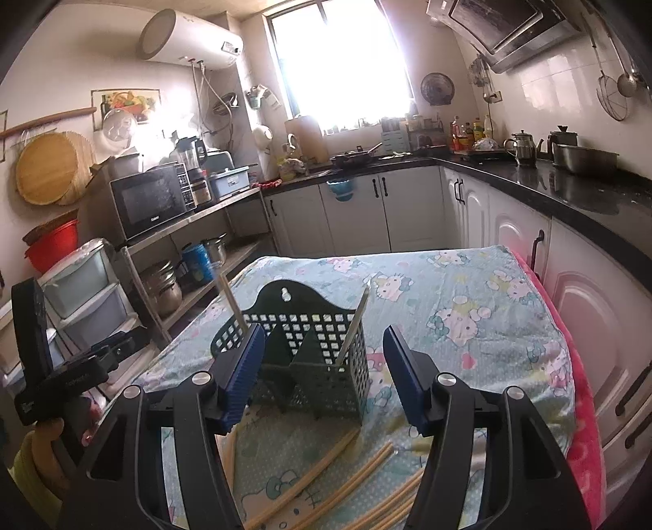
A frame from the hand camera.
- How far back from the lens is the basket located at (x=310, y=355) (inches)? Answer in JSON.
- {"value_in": 10.9}
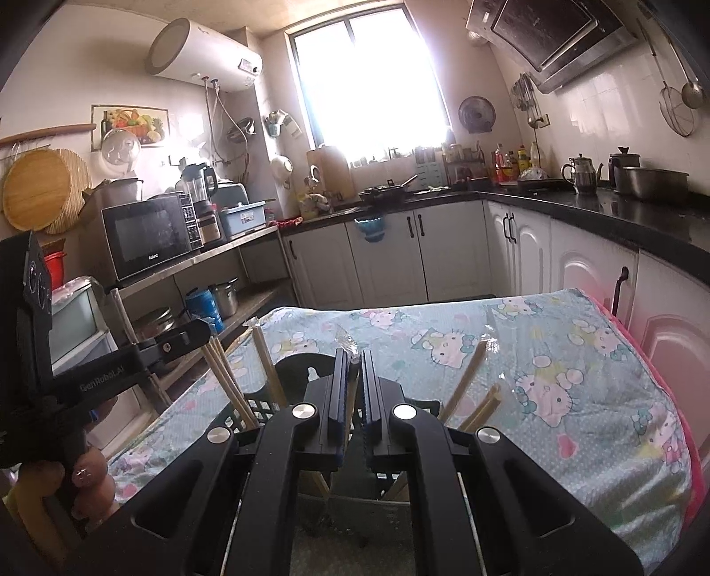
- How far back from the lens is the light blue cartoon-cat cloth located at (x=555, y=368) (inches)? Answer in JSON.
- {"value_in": 11.4}
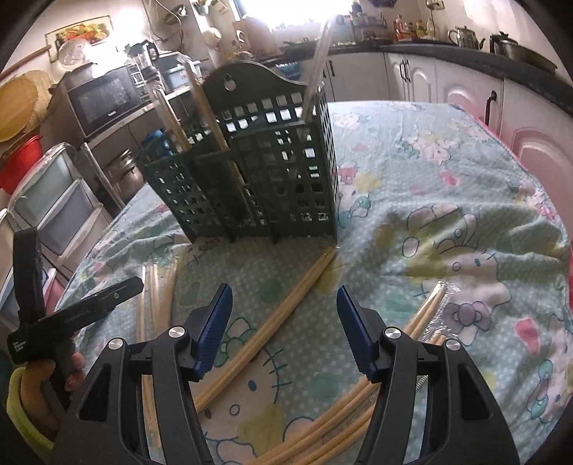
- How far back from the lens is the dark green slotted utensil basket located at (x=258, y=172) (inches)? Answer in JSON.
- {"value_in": 6.3}
